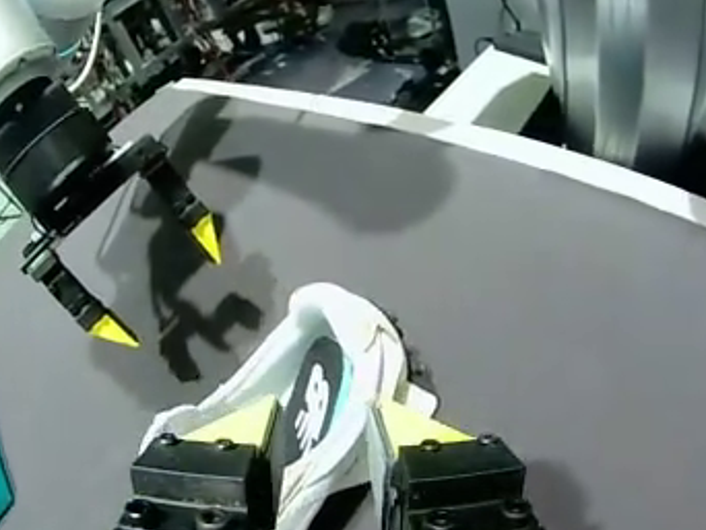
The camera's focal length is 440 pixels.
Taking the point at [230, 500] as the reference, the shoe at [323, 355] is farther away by 0.17 meters.
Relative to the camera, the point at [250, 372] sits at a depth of 0.25 meters.
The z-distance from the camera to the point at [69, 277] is 0.26 meters.
